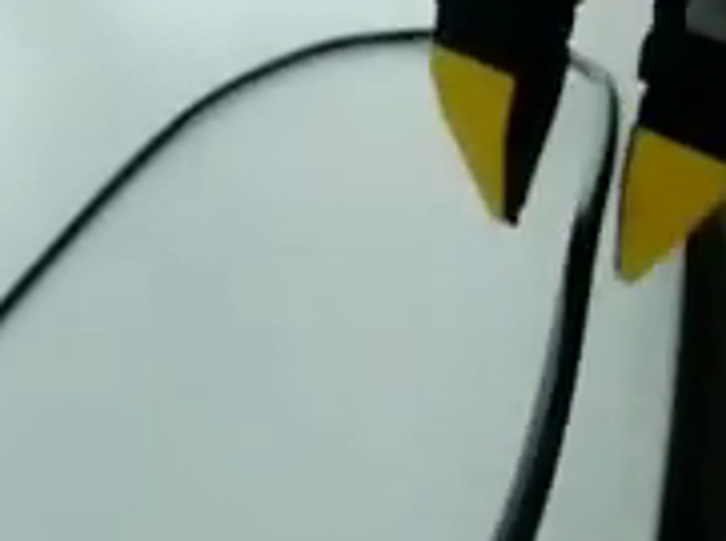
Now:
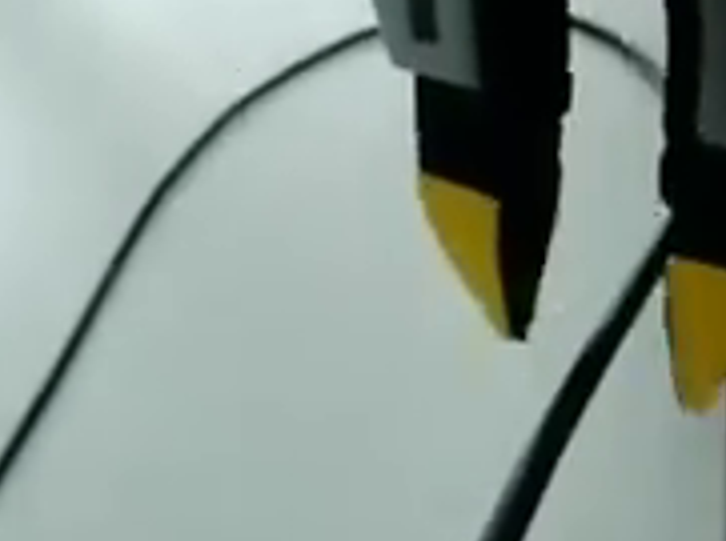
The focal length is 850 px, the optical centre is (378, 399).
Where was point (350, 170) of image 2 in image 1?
[320, 94]
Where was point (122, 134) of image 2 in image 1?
[93, 33]
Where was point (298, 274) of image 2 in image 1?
[254, 189]
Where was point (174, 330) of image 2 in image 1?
[120, 230]
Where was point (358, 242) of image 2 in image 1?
[319, 165]
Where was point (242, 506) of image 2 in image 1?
[168, 411]
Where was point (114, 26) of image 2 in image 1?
out of view
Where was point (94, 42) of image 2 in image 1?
out of view
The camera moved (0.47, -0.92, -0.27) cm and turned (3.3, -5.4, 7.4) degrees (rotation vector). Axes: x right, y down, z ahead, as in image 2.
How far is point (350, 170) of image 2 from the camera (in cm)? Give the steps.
In image 1: (320, 94)
Lens distortion: too large to triangulate
Depth ≈ 36.9 cm
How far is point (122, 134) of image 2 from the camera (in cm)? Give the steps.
In image 1: (93, 33)
Lens distortion: too large to triangulate
Depth ≈ 49.0 cm
